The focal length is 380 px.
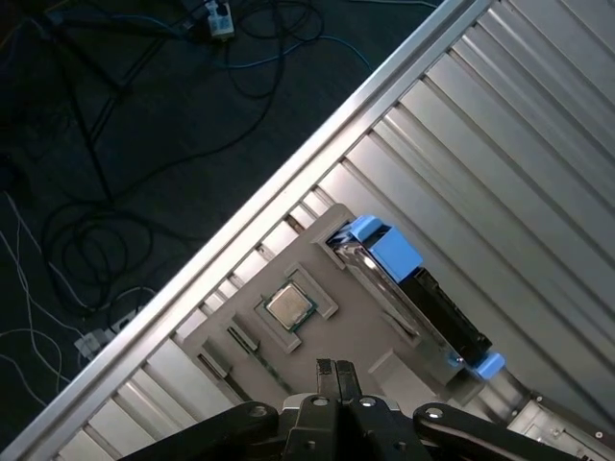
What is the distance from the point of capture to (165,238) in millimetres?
1180

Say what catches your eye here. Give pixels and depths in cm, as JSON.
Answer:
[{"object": "disk", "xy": [427, 293], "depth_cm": 22.2}, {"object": "plate", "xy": [356, 306], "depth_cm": 36.6}]

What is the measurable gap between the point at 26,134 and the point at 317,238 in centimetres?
123.8

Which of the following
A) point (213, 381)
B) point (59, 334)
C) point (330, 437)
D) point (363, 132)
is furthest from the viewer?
point (59, 334)

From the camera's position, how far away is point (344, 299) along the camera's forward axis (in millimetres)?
365

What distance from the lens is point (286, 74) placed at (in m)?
1.21

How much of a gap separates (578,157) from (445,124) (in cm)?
14.4

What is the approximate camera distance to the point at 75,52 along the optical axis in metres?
0.97

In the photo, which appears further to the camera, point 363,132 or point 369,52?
point 369,52

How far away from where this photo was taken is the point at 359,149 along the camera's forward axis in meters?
0.38

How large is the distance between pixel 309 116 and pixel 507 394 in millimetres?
1006

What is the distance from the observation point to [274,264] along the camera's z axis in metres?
0.37

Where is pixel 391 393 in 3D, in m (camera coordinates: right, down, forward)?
(0.066, 0.125, 0.298)

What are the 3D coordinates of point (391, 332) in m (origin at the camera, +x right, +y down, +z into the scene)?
(0.081, 0.094, 0.367)

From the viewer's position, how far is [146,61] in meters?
1.18

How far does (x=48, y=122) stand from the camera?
1169 mm

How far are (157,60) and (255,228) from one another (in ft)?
3.48

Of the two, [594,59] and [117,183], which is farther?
[117,183]
